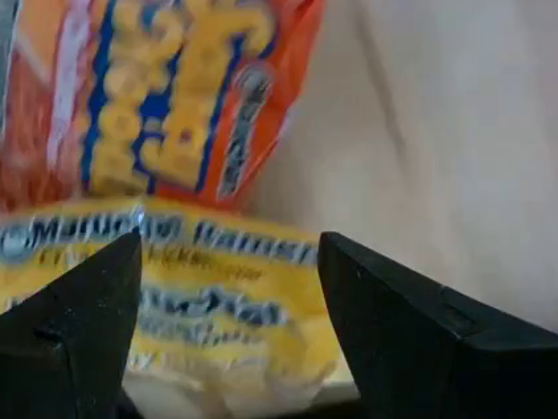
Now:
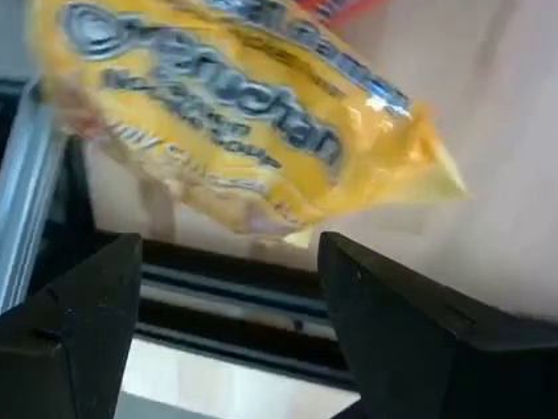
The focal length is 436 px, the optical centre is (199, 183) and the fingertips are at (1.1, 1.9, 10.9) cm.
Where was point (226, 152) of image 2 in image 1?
[210, 345]
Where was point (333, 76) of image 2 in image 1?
[246, 257]
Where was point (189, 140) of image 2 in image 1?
[175, 348]
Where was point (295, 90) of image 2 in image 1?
[221, 283]
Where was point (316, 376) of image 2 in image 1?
out of view
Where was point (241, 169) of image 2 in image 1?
[233, 352]
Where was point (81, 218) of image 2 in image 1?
out of view
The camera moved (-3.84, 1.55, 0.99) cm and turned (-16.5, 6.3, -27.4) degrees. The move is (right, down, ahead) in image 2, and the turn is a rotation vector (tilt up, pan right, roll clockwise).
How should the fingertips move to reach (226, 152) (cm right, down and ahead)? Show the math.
Same point in image 1: (210, 345)
Lens distortion: small
With the camera's turn undone = (210, 345) rotated by (16.5, -6.3, 27.4) degrees = (121, 195)
Disparity in x = 121 - 226 = -105 px
Pixels from centre = 121 - 199 = -78 px
Depth = (focal length * move right - pixels from centre * move ahead) / disparity = (436 * (-3.84) - (-78) * 0.99) / (-105) = (-1674.24 - (-77.22)) / (-105) = -1597.02 / (-105) = 15.2 cm
Right of the camera = (x - centre x) * depth / focal length = (226 - 199) * 15.2 / 436 = 0.9 cm
Down from the camera = (y - centre y) * depth / focal length = (152 - 183) * 15.2 / 436 = -1.1 cm
Offset = (right, down, depth) - fingertips = (0.9, -1.1, 15.2) - (1.1, 1.9, 10.9) = (-0.2, -3.0, 4.3) cm
Would the fingertips close on that exact spot? no
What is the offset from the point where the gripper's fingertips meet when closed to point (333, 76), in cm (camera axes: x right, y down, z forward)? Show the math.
Same point in image 1: (246, 257)
Lens distortion: small
With the camera's turn undone = (246, 257) rotated by (16.5, -6.3, 27.4) degrees = (190, 137)
Disparity in x = 190 - 333 = -143 px
Pixels from centre = 190 - 199 = -9 px
Depth = (focal length * move right - pixels from centre * move ahead) / disparity = (436 * (-3.84) - (-9) * 0.99) / (-143) = (-1674.24 - (-8.91)) / (-143) = -1665.33 / (-143) = 11.6 cm
Right of the camera = (x - centre x) * depth / focal length = (333 - 199) * 11.6 / 436 = 3.6 cm
Down from the camera = (y - centre y) * depth / focal length = (76 - 183) * 11.6 / 436 = -2.8 cm
Offset = (right, down, depth) - fingertips = (3.6, -2.8, 11.6) - (1.1, 1.9, 10.9) = (2.5, -4.7, 0.7) cm
Would the fingertips close on that exact spot? no
